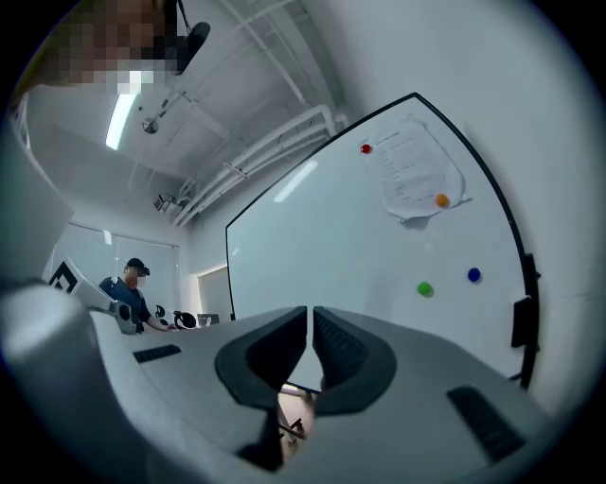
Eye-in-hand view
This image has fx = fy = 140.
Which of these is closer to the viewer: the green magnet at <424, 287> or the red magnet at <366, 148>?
green magnet

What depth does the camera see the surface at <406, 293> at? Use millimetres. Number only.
282

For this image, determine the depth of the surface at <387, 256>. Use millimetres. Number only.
322

